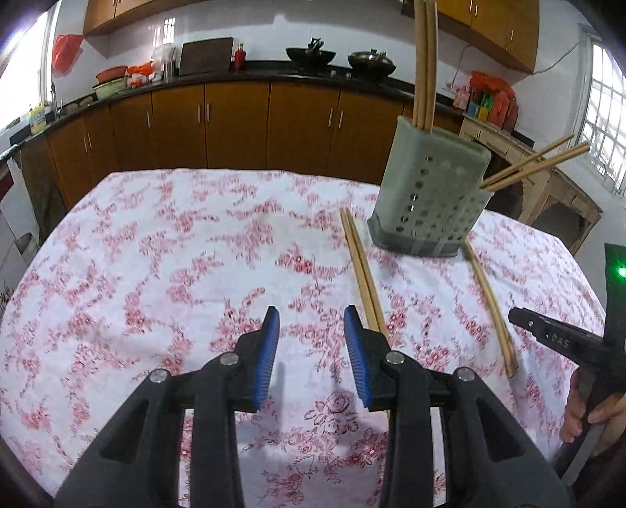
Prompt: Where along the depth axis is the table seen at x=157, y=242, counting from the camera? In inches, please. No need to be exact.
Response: 9 in

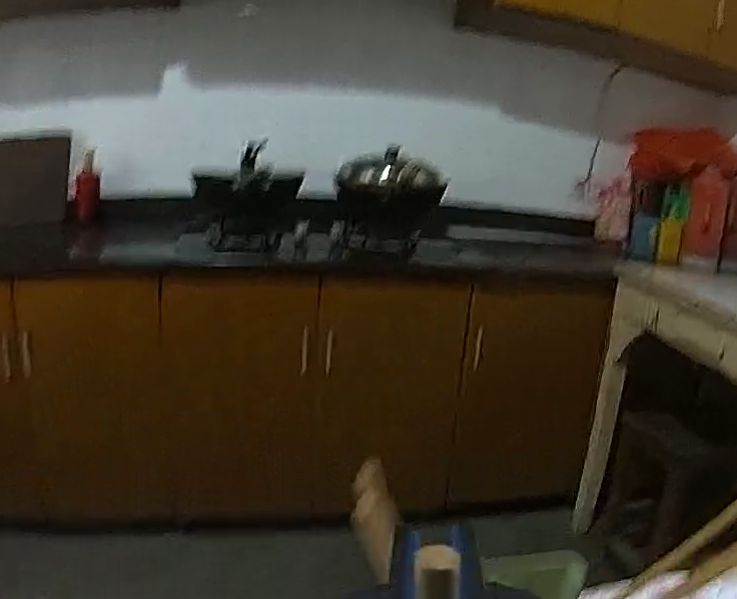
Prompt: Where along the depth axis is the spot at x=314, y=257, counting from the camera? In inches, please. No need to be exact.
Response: 58 in

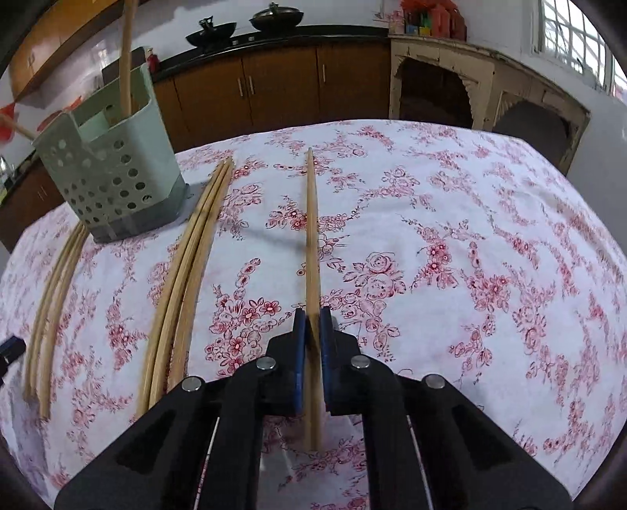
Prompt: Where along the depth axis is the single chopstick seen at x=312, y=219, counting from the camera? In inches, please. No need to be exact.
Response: 7 in

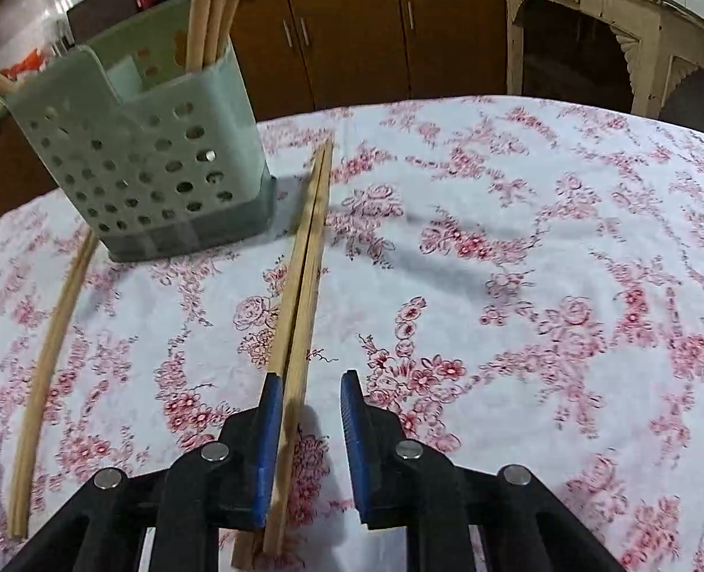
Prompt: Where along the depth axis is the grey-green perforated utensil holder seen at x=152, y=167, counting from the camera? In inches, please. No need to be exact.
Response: 6 in

